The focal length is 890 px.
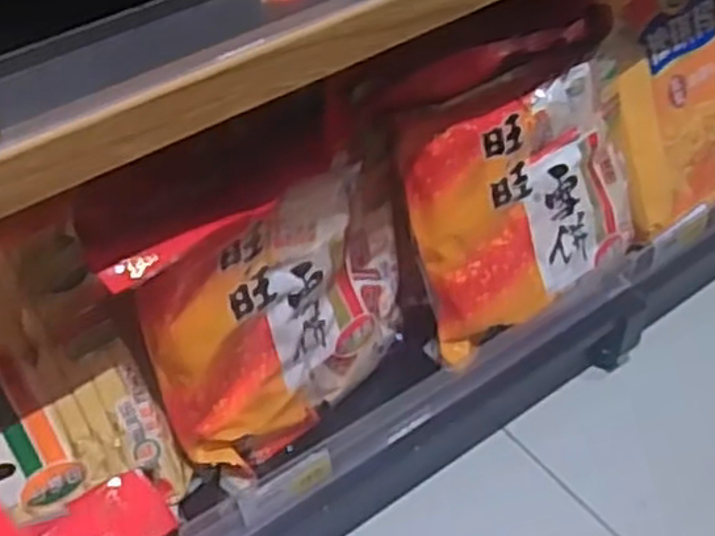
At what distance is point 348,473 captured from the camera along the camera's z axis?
69.3 centimetres

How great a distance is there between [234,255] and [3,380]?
0.173m

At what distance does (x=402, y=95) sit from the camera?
657 millimetres

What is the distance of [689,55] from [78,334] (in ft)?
1.985

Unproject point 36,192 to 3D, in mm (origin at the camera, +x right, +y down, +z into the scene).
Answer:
(-159, -38, 446)

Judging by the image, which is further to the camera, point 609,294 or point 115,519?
point 609,294

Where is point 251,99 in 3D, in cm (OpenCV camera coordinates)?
(-5.8, -9.3, 49.3)

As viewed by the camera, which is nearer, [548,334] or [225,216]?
[225,216]

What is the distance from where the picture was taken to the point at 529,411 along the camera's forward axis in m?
0.844

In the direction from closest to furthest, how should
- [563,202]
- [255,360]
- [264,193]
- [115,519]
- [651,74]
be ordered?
[115,519], [264,193], [255,360], [563,202], [651,74]

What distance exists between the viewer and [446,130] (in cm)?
66.5

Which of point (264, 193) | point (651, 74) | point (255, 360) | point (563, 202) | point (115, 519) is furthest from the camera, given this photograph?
point (651, 74)

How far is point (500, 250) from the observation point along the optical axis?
71.9 cm

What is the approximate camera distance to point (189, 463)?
0.688m

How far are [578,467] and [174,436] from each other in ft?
1.211

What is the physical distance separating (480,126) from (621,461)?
1.141 ft

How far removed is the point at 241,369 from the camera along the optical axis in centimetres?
65.1

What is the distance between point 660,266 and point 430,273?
257mm

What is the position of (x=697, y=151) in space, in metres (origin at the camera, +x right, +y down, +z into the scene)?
(0.330, -0.113, 0.860)

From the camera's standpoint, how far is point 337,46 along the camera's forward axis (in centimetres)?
50.2

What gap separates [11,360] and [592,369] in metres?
0.537

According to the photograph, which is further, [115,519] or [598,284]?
[598,284]

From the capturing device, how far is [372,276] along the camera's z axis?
0.743m
